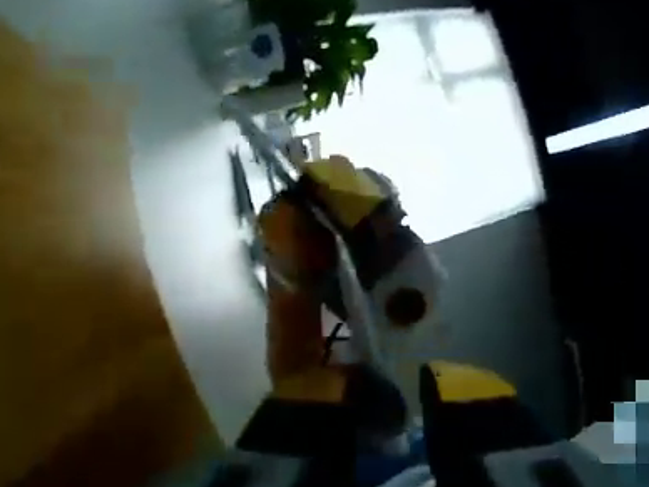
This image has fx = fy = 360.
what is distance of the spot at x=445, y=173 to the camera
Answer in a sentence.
Seen from the camera, the spot at x=445, y=173 lies at a depth of 2.472 m.
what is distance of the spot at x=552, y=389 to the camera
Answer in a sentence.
Seen from the camera, the spot at x=552, y=389 lies at a depth of 2.577 m.
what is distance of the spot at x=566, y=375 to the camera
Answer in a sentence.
Seen from the camera, the spot at x=566, y=375 lies at a depth of 2.585 m.
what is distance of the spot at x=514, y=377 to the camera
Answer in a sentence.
Seen from the camera, the spot at x=514, y=377 lies at a depth of 2.536 m.
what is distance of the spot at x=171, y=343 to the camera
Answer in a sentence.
Seen from the camera, the spot at x=171, y=343 lies at a depth of 0.159 m.
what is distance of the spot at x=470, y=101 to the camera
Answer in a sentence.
Seen from the camera, the spot at x=470, y=101 lies at a depth of 2.438 m.
